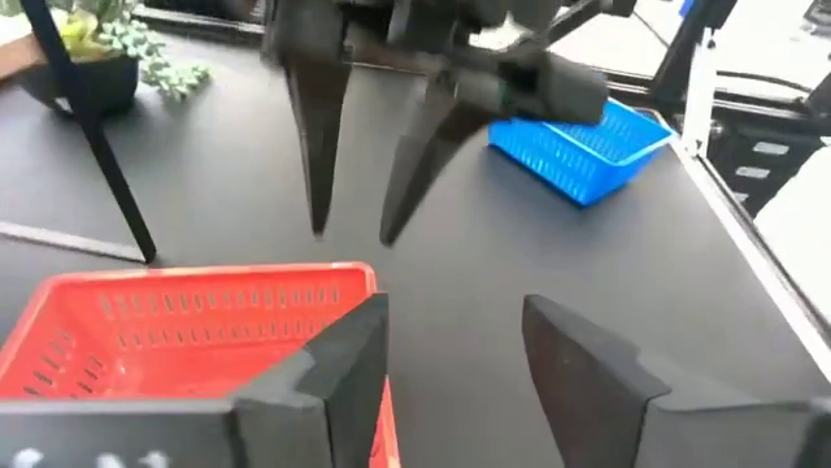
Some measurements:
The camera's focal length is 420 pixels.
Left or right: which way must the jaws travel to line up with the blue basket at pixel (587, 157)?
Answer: right
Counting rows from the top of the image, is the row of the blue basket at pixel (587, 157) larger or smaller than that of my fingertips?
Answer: smaller
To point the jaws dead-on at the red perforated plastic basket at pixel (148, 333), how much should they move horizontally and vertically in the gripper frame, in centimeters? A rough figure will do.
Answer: left 16, then down 7
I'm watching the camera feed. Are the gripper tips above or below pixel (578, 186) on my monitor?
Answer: below
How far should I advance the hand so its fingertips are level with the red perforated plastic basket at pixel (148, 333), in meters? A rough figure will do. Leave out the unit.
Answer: 0.10
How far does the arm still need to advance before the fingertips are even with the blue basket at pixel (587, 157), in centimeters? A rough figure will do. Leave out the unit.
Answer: 26
